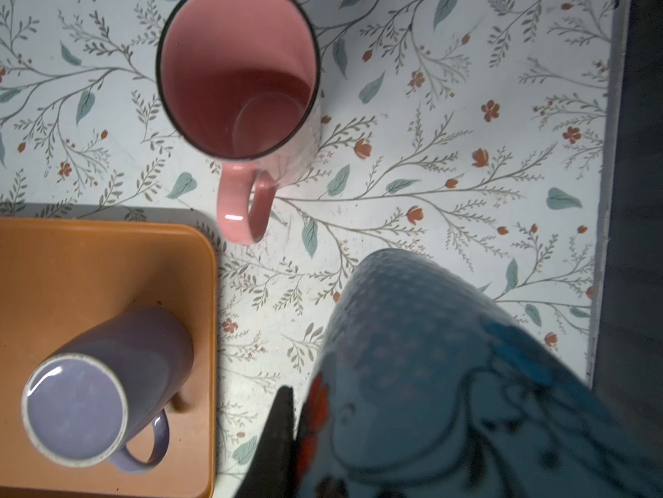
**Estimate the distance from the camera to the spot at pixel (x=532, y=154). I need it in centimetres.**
26.6

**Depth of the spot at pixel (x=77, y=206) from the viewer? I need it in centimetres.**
24.9

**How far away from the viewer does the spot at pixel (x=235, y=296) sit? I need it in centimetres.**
26.3

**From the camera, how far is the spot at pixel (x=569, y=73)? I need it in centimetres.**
26.3

